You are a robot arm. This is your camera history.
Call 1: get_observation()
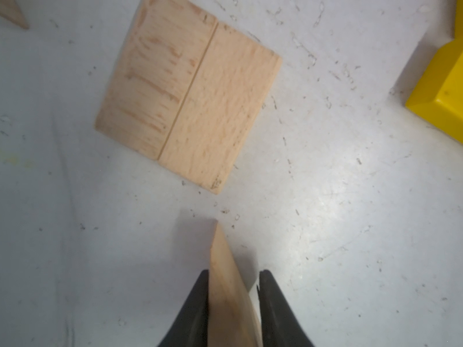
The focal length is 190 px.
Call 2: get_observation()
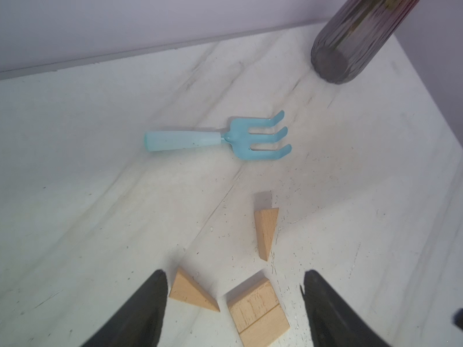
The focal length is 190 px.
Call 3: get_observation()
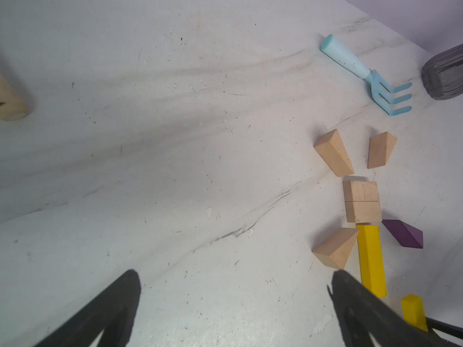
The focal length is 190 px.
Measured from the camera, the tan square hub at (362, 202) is 28.8 centimetres away.
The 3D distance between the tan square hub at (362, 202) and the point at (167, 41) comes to 33.7 centimetres.
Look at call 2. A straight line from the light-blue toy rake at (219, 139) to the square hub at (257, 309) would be 21.1 centimetres long.
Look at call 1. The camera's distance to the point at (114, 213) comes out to 10.3 centimetres.
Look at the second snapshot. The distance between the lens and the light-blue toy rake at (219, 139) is 28.0 centimetres.
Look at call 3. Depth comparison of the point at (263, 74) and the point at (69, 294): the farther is the point at (263, 74).
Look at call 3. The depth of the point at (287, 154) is 27.2 centimetres.
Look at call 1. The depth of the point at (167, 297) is 10.9 centimetres.
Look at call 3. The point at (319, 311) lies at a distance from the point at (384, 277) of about 11.7 centimetres.
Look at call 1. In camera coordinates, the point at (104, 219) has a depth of 10.4 centimetres.
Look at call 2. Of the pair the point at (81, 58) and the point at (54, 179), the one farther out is the point at (81, 58).
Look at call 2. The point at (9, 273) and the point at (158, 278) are 25.4 centimetres apart.
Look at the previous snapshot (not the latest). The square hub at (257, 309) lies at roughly 23.9 centimetres from the camera.
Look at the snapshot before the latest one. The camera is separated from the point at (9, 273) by 22.2 centimetres.
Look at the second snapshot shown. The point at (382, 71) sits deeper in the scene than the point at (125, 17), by 11.7 centimetres.
